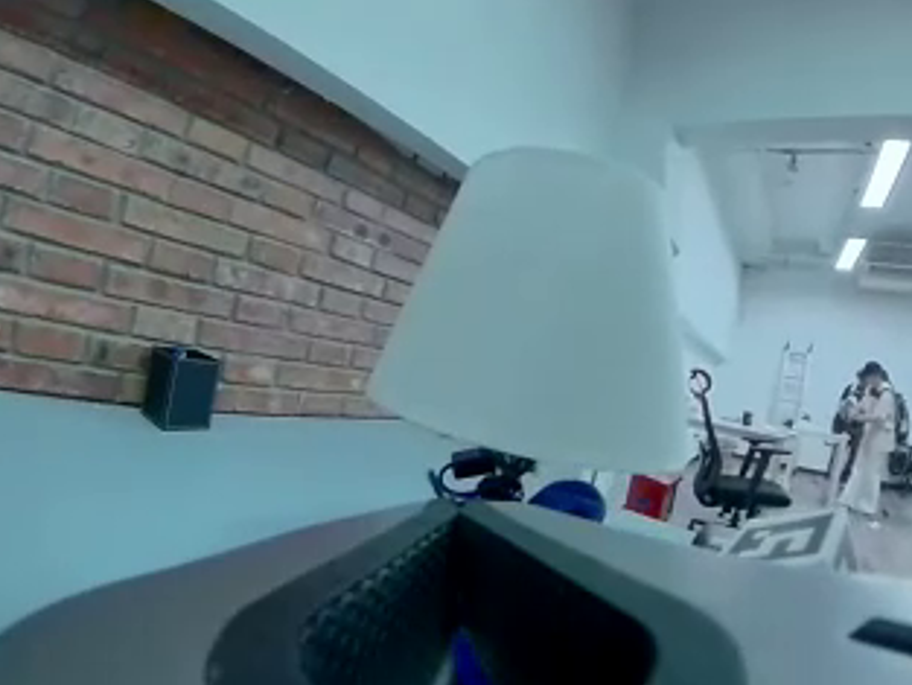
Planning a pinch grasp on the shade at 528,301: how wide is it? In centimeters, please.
15.3 cm

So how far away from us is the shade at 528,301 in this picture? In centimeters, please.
22.0 cm

